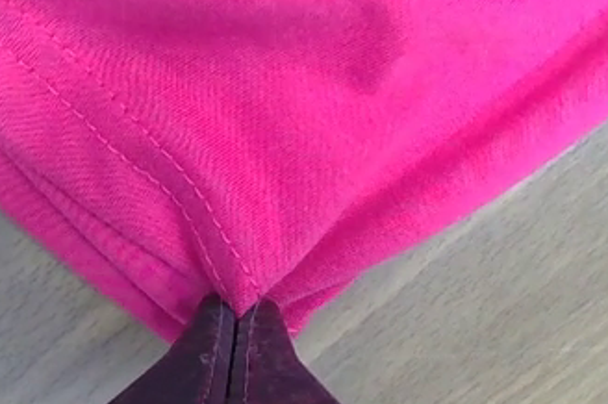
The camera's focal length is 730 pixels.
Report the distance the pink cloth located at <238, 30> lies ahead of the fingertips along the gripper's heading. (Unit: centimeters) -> 2.9 cm more.
